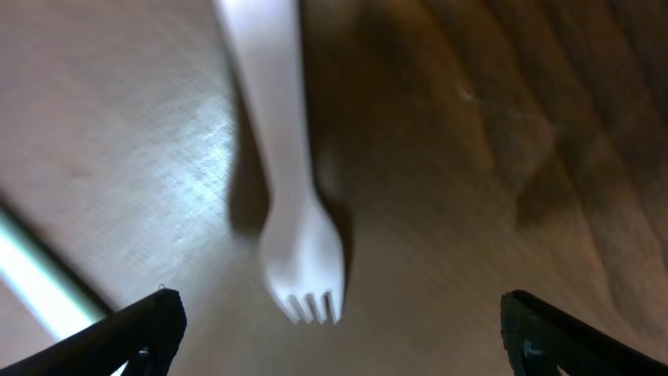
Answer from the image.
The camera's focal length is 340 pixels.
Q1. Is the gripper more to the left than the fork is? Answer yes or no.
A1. no

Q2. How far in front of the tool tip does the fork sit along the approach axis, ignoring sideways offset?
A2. Roughly 22 millimetres.

